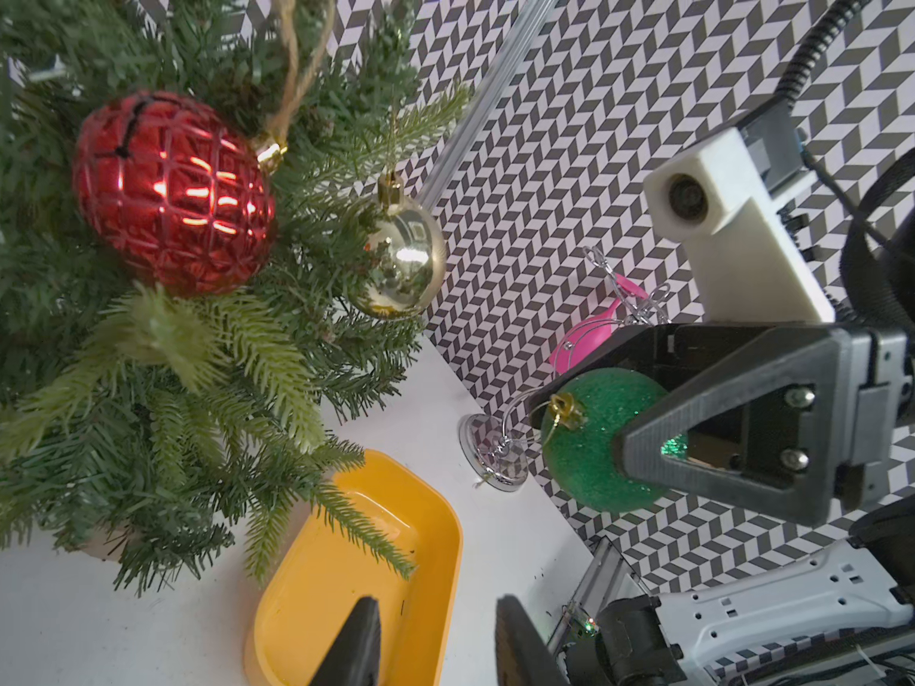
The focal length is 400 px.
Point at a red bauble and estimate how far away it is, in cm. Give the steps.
Pixel: (171, 190)
Endpoints: (116, 249), (235, 132)
Apparent size = √((235 − 116)² + (249 − 132)²) = 167 px
Physical size ≈ 4.7 cm
Distance from the camera = focal length × physical size / apparent size = 400 × 4.7 / 167 = 11.3 cm
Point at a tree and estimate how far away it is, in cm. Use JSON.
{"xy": [152, 439], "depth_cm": 18.4}
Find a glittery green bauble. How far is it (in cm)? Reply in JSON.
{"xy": [614, 394], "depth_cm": 15.7}
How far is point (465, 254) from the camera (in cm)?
82.9
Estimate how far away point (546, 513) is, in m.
0.724
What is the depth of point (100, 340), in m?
0.126
